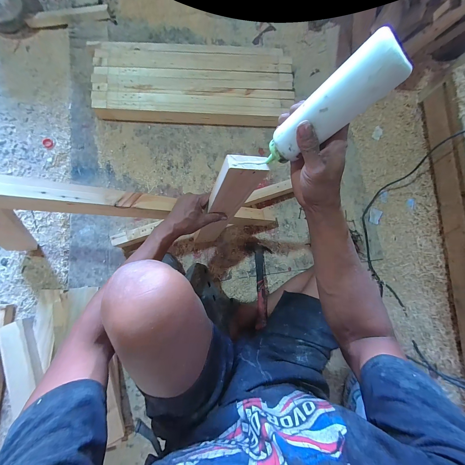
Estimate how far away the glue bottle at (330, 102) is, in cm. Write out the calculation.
Edges: (266, 162), (395, 36)
True span ~ 22.6 cm
Span in pixels = sqrt((395 - 266)**2 + (162 - 36)**2) = 180 px
Focal length ~ 200 px
Distance from the camera = focal length * true span / span in pixels = 200 * 22.6 / 180 = 25.1 cm
